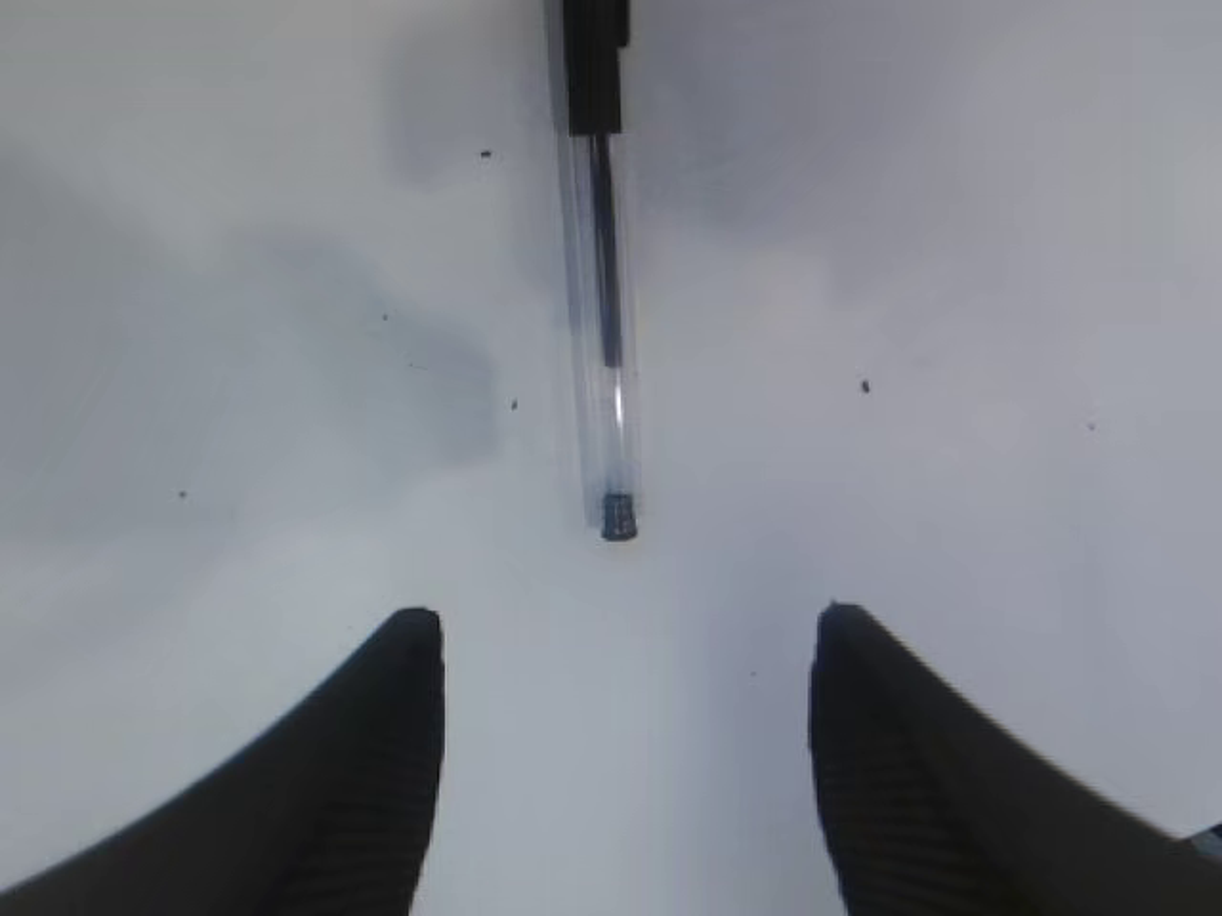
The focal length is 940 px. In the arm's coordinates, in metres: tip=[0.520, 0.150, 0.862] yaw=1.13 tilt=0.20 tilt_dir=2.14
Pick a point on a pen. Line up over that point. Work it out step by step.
Pen: pixel (587, 75)
Spot straight below the gripper: (582, 497)
Offset right in the picture ≈ 0.001 m
Offset up in the picture ≈ 0.085 m
Picture right, in the arm's axes = (cos(yaw), sin(yaw)) = (cos(1.13), sin(1.13)) = (0.427, 0.904)
Picture up, in the arm's axes = (-sin(yaw), cos(yaw)) = (-0.904, 0.427)
Move = offset right * picture right + offset up * picture up = 0.001 * (0.427, 0.904) + 0.085 * (-0.904, 0.427) = (-0.076, 0.037) m
New position = tip + move = (0.520, 0.150) + (-0.076, 0.037) = (0.444, 0.187) m
Distance to move = sqrt((-0.076)^2 + 0.037^2) = 0.085 m
Lined up before moving (within 0.02 m)? 0.085 >= 0.02, so no
